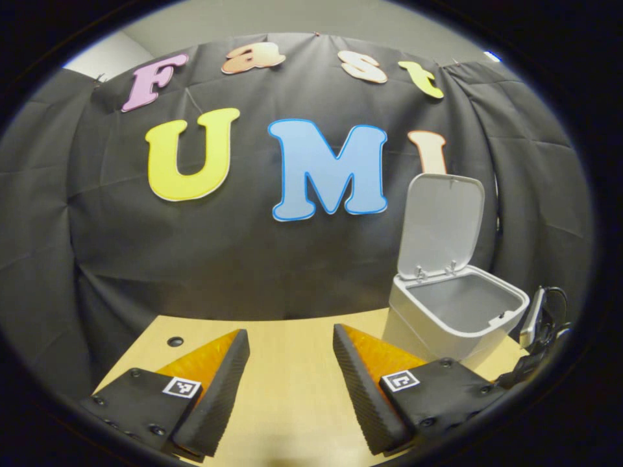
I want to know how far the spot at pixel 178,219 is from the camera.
0.653 meters

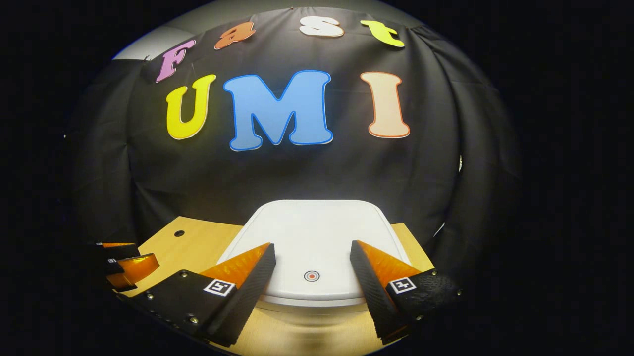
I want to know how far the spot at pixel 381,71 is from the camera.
0.417 meters

